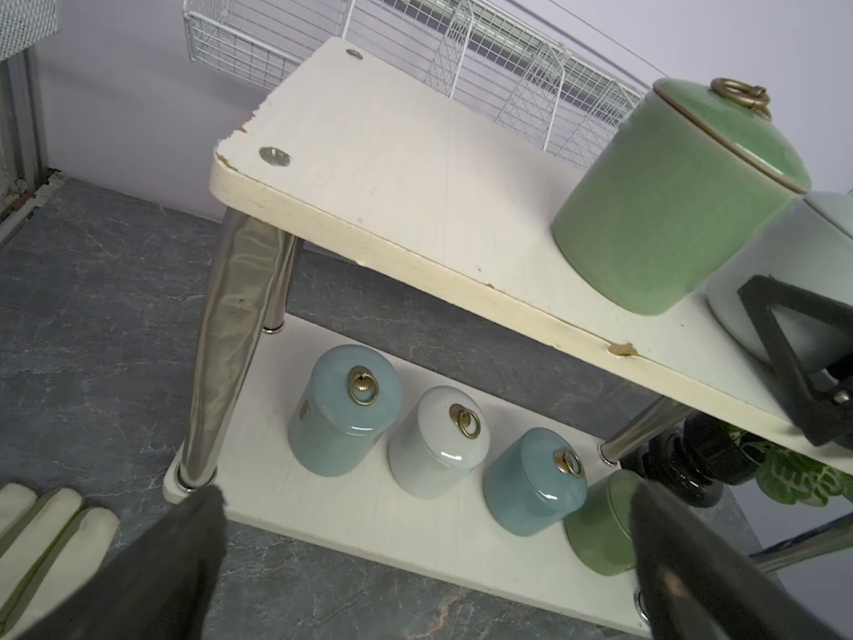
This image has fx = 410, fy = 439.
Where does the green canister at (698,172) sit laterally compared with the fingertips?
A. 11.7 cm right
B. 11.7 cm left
A
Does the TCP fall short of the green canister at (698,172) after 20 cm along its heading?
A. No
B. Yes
A
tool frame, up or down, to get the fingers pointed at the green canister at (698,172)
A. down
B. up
B
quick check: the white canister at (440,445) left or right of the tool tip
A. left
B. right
B
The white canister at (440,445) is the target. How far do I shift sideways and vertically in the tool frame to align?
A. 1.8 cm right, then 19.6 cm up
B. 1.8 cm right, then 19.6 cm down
B
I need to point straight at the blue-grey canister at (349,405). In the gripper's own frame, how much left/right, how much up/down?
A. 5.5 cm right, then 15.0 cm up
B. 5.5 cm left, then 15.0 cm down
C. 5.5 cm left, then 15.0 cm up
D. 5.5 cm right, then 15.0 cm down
B
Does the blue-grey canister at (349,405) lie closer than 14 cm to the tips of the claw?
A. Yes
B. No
B
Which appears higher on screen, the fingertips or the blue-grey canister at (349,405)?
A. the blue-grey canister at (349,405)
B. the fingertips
A
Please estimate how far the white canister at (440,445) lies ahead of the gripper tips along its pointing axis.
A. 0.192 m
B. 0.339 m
A
